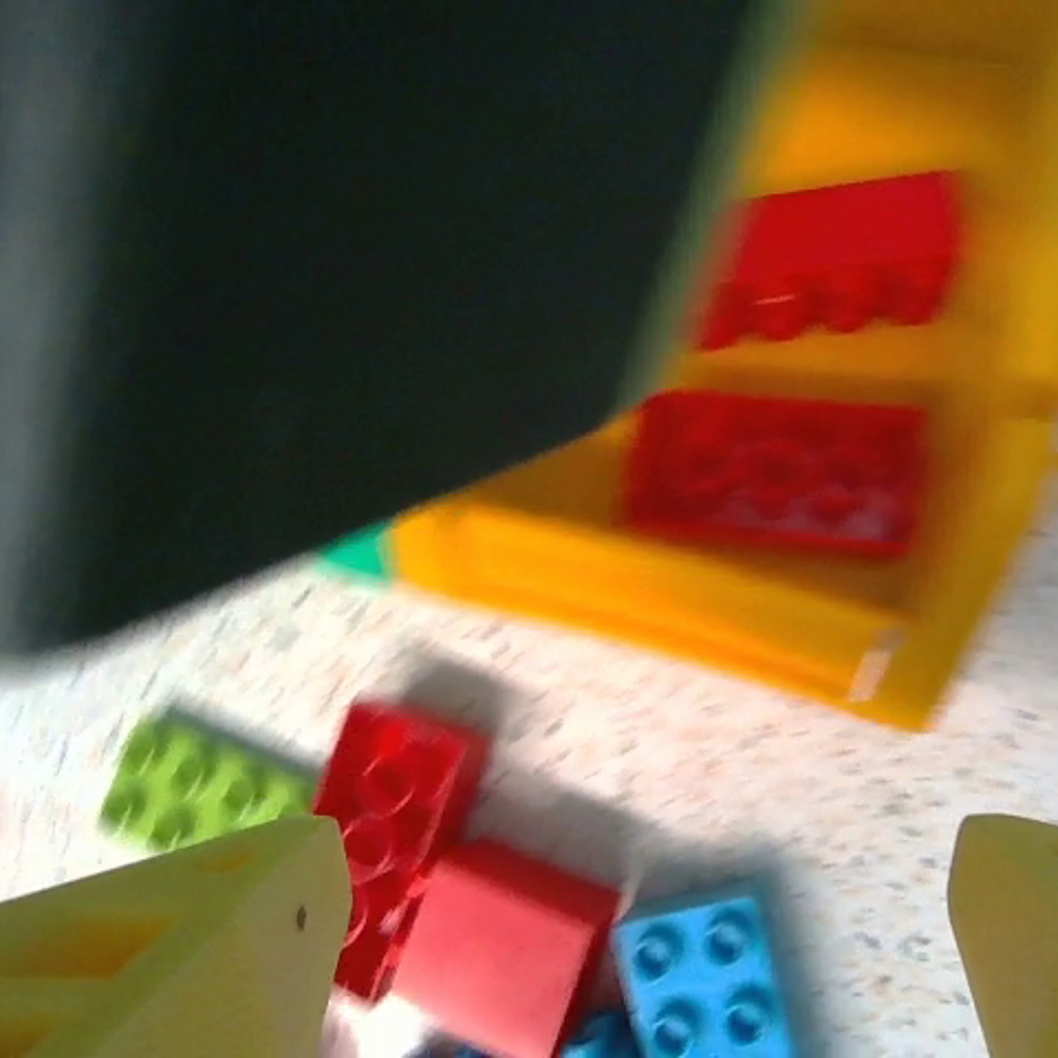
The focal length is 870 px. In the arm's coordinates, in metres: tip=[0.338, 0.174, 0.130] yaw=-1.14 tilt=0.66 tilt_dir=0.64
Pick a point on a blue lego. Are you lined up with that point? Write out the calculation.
Blue lego: pixel (697, 968)
Spot straight below the gripper: (728, 770)
Error right in the picture: about -0.006 m
Error up in the picture: about -0.040 m
Picture right, in the arm's axes = (cos(yaw), sin(yaw)) = (cos(-1.14), sin(-1.14)) = (0.418, -0.909)
Picture up, in the arm's axes = (-sin(yaw), cos(yaw)) = (0.909, 0.418)
Move = error right * picture right + error up * picture up = -0.006 * (0.418, -0.909) + (-0.040) * (0.909, 0.418) = (-0.039, -0.011) m
Goal = tip + move = (0.338, 0.174) + (-0.039, -0.011) = (0.299, 0.163) m
Distance to move = sqrt((-0.039)^2 + (-0.011)^2) = 0.041 m
Lined up (within 0.02 m)? 0.041 >= 0.02, so no
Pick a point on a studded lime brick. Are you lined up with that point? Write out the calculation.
Studded lime brick: pixel (186, 787)
Spot straight below the gripper: (728, 770)
Error right in the picture: about -0.141 m
Error up in the picture: about -0.005 m
Picture right, in the arm's axes = (cos(yaw), sin(yaw)) = (cos(-1.14), sin(-1.14)) = (0.418, -0.909)
Picture up, in the arm's axes = (-sin(yaw), cos(yaw)) = (0.909, 0.418)
Move = error right * picture right + error up * picture up = -0.141 * (0.418, -0.909) + (-0.005) * (0.909, 0.418) = (-0.063, 0.126) m
Goal = tip + move = (0.338, 0.174) + (-0.063, 0.126) = (0.275, 0.300) m
Distance to move = sqrt((-0.063)^2 + 0.126^2) = 0.141 m
Lined up (within 0.02 m)? 0.141 >= 0.02, so no
